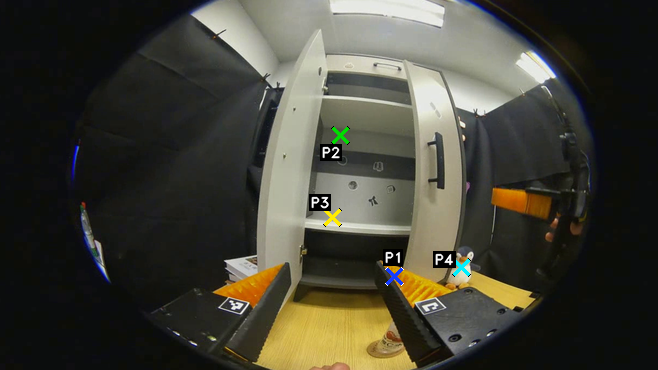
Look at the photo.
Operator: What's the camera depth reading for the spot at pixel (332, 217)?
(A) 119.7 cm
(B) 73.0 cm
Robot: B
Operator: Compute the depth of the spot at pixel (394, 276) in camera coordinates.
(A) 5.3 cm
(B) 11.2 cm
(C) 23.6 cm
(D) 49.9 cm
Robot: B
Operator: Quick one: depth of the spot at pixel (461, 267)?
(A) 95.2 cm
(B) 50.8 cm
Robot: B
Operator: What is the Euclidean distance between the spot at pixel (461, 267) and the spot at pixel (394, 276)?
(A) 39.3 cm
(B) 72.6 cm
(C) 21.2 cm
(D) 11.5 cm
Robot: B
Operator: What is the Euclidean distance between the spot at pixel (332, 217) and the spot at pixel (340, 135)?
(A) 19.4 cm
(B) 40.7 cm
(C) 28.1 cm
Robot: B
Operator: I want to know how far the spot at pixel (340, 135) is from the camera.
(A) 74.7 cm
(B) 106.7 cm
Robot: A
